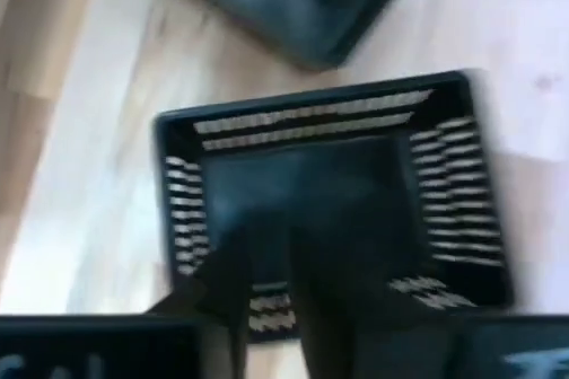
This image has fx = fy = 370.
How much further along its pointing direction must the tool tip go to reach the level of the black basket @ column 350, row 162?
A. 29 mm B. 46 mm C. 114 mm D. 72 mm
C
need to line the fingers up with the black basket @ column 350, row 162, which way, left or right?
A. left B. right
B
